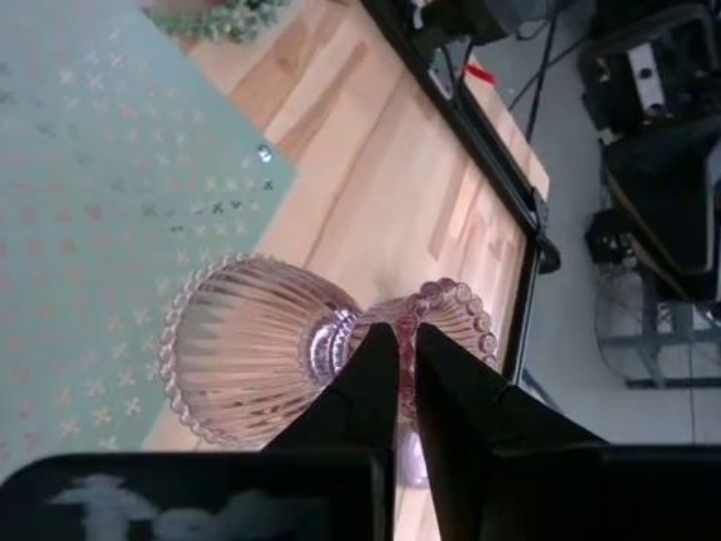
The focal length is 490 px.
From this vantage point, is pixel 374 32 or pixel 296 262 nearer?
pixel 296 262

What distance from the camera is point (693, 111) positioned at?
23.9 cm

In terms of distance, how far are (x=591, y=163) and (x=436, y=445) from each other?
13.828 feet

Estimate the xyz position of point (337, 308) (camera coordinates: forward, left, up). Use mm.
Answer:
(156, 7, -12)

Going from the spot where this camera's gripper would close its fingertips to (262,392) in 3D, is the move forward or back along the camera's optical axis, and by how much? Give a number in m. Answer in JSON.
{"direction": "forward", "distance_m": 0.038}

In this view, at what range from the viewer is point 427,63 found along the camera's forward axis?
0.636 metres

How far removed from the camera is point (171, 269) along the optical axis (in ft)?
0.709

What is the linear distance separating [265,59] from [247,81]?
3.8 centimetres

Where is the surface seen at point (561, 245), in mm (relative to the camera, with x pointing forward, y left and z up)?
(3043, -1255, 155)

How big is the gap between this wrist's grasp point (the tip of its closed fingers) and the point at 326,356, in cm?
4.7

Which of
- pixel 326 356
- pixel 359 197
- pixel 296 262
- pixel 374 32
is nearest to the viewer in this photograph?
pixel 326 356

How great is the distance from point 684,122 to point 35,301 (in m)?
0.295

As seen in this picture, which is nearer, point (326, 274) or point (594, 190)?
point (326, 274)

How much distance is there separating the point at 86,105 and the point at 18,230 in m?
0.060

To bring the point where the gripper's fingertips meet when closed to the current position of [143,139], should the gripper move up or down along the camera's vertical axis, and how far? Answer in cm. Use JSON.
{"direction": "up", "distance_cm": 7.6}

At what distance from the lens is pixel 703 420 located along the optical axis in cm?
420.5

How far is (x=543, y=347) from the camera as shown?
8.606ft

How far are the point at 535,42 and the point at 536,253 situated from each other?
3.143 metres

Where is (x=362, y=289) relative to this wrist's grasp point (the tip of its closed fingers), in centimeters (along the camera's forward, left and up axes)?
(39.4, 0.9, -0.1)

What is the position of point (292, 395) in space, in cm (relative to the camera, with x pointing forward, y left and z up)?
(14.7, 2.0, -3.8)

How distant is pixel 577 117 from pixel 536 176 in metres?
3.306

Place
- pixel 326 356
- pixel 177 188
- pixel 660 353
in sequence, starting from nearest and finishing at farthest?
pixel 326 356, pixel 177 188, pixel 660 353

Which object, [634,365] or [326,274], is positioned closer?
[326,274]

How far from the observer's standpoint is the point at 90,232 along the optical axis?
195 mm

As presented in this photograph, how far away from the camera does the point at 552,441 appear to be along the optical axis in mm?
60

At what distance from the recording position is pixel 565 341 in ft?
9.341

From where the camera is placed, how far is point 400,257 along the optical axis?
0.556 meters
